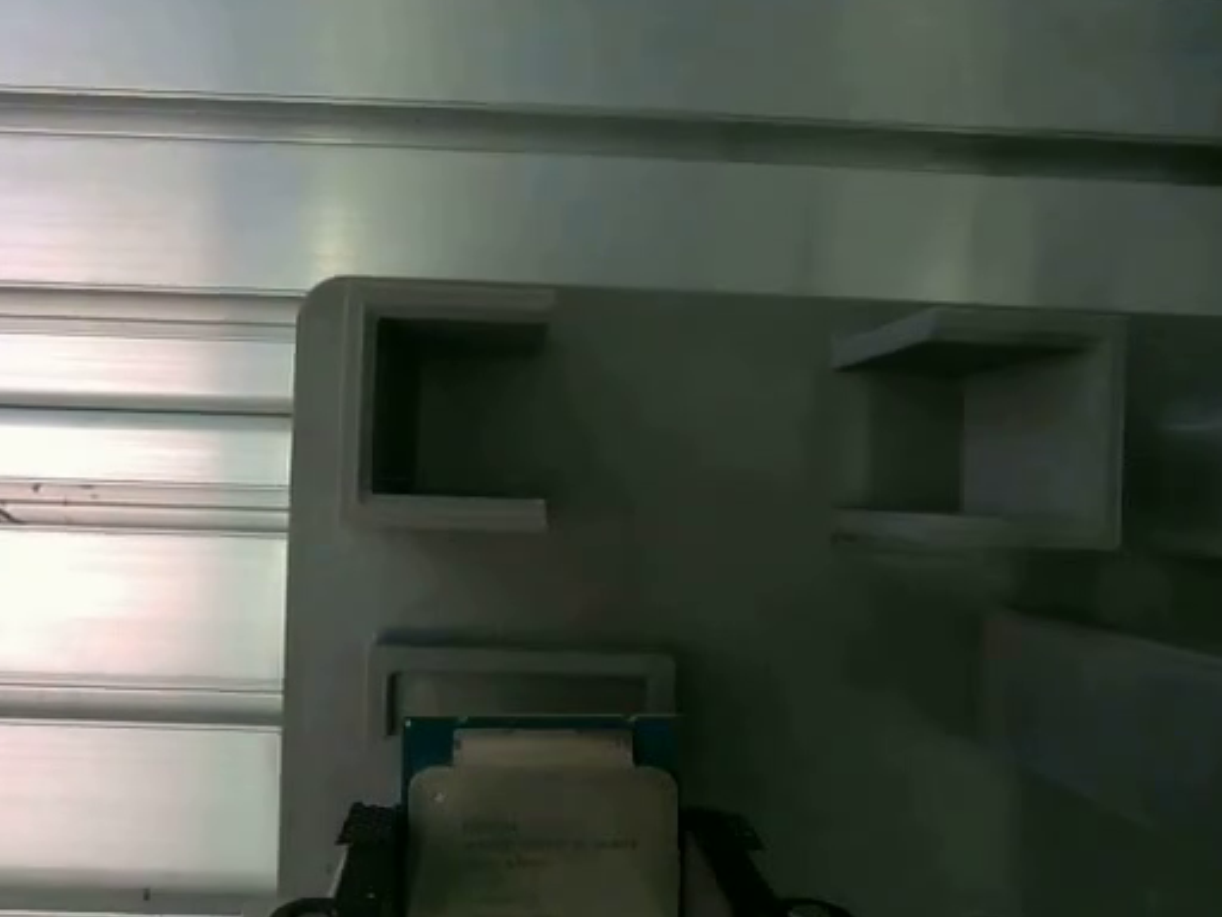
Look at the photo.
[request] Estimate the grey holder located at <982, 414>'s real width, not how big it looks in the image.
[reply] Roughly 4.9 centimetres
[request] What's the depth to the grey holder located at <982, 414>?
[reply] Roughly 18.2 centimetres
